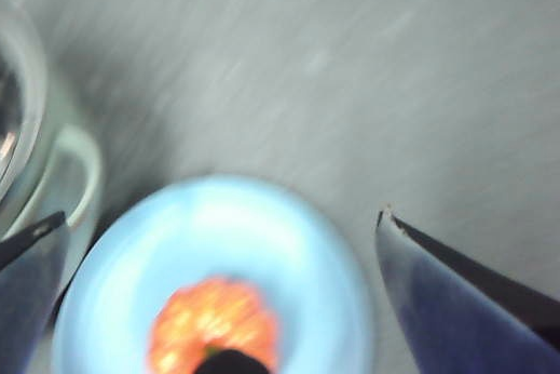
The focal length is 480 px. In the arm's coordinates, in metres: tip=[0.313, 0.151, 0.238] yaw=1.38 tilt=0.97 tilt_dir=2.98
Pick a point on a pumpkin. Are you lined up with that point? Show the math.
Pumpkin: at (218, 315)
Where the gripper would land if lowered vertically: (235, 346)
Offset right in the picture ≈ -0.010 m
Offset up in the picture ≈ 0.016 m
Picture right, in the arm's axes = (cos(yaw), sin(yaw)) = (cos(1.38), sin(1.38)) = (0.190, 0.982)
Picture up, in the arm's axes = (-sin(yaw), cos(yaw)) = (-0.982, 0.190)
Move = offset right × picture right + offset up × picture up = -0.010 × (0.190, 0.982) + 0.016 × (-0.982, 0.190) = (-0.018, -0.007) m
New position = tip + move = (0.313, 0.151) + (-0.018, -0.007) = (0.295, 0.144) m
Length of the move = √((-0.018)² + (-0.007)²) = 0.019 m
Lined up (within 0.02 m)? 0.019 < 0.02, so yes
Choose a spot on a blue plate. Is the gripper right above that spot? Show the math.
Blue plate: at (196, 229)
Where the gripper would land if lowered vertically: (235, 346)
Offset right in the picture ≈ -0.030 m
Offset up in the picture ≈ 0.090 m
Picture right, in the arm's axes = (cos(yaw), sin(yaw)) = (cos(1.38), sin(1.38)) = (0.190, 0.982)
Picture up, in the arm's axes = (-sin(yaw), cos(yaw)) = (-0.982, 0.190)
Move = offset right × picture right + offset up × picture up = -0.030 × (0.190, 0.982) + 0.090 × (-0.982, 0.190) = (-0.094, -0.012) m
New position = tip + move = (0.313, 0.151) + (-0.094, -0.012) = (0.219, 0.139) m
Length of the move = √((-0.094)² + (-0.012)²) = 0.095 m
Lined up (within 0.02 m)? 0.095 ≥ 0.02, so no
